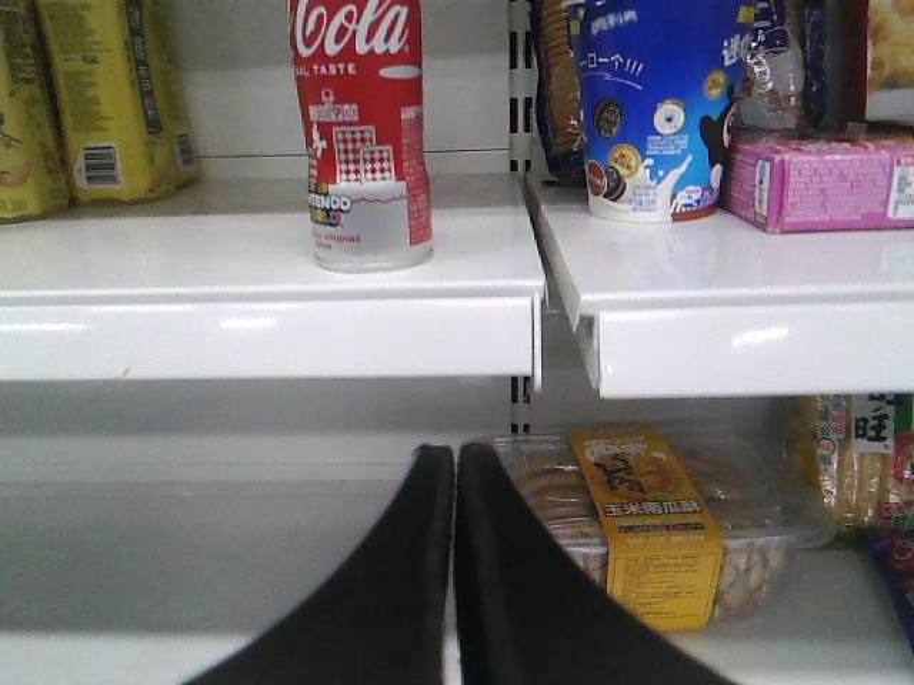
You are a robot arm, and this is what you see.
the pink box camera depth (cm): 31
gripper advance to level with the coke (cm): 18
side shift to align with the blue cup (cm): right: 10
sideways offset of the coke from fingertips (cm): left: 3
the pink box left/right of gripper: right
gripper advance to level with the blue cup (cm): 25
